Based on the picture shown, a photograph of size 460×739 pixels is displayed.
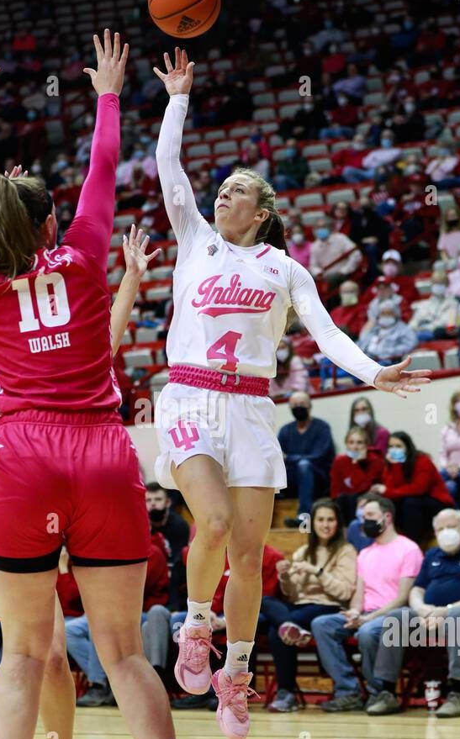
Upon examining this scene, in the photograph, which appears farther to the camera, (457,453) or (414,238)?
(414,238)

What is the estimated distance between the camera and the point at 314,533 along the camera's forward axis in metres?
10.7

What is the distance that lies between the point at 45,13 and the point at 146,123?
612 centimetres

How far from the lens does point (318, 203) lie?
62.0 ft

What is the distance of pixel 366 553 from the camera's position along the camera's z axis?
10.7 m

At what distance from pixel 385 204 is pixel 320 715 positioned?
350 inches

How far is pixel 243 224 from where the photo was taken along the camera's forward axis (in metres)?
5.87

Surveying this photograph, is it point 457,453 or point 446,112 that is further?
point 446,112

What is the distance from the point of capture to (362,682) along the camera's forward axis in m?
10.4

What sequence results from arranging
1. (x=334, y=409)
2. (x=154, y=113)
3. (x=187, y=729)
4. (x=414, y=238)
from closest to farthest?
(x=187, y=729) < (x=334, y=409) < (x=414, y=238) < (x=154, y=113)

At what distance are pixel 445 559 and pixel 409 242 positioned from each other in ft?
23.7

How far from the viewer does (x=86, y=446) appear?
432 cm

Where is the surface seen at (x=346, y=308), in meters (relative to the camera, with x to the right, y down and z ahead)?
(1.28, -0.67, 15.38)

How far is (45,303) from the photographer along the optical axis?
4.37 m

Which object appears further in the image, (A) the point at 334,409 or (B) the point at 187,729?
(A) the point at 334,409

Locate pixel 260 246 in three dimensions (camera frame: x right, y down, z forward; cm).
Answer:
(13, -51, 585)

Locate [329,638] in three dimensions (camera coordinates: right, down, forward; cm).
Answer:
(73, 198, 1021)

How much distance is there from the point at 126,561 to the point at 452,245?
12315mm

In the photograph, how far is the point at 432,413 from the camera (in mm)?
13476

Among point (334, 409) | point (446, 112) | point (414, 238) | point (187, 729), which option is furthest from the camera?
point (446, 112)

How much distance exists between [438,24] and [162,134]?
18027 millimetres

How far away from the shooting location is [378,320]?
14574 mm

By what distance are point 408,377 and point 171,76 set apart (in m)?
1.60
